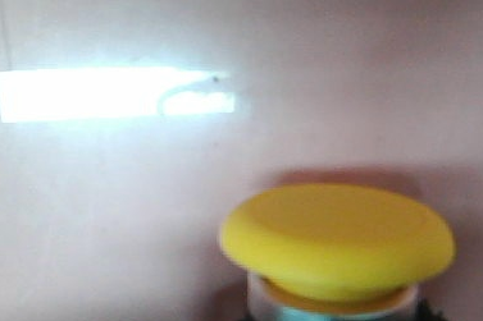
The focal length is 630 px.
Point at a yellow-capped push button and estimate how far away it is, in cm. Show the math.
Pixel: (327, 241)
Edges: (221, 242), (452, 242)
Apparent size = 452 − 221 = 231 px
Physical size ≈ 3.9 cm
Depth = focal length × physical size ÷ apparent size = 630 × 3.9 ÷ 231 = 10.6 cm
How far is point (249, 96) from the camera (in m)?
0.125
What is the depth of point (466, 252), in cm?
13.5
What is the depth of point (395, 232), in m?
0.104
